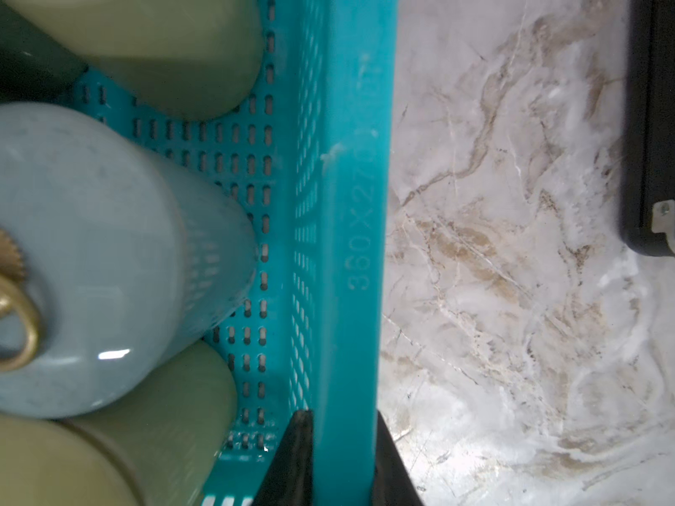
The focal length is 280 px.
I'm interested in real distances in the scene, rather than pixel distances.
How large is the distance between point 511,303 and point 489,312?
0.014m

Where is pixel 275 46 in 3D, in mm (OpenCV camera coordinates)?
(-31, -98, 148)

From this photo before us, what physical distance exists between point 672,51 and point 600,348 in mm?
148

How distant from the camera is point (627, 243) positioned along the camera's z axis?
0.158m

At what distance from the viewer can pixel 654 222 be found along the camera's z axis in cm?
14.2

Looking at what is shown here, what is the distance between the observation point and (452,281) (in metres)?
0.165

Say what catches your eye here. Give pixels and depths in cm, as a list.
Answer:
- pale blue canister (83,245): 7.3 cm

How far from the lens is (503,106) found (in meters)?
0.161

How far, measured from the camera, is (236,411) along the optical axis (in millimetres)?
159

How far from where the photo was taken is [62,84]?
0.467 ft

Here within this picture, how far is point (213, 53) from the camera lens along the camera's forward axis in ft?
0.370

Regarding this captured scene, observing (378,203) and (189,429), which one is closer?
(378,203)

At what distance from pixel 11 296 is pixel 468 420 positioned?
206 millimetres

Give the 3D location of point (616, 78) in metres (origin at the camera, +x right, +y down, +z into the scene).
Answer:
(0.155, -0.091, 0.160)

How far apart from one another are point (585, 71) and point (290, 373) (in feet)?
0.744

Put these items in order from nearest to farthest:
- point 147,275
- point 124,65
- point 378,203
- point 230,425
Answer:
point 378,203 < point 147,275 < point 124,65 < point 230,425

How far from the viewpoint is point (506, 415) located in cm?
16.9

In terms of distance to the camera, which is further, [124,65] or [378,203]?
[124,65]
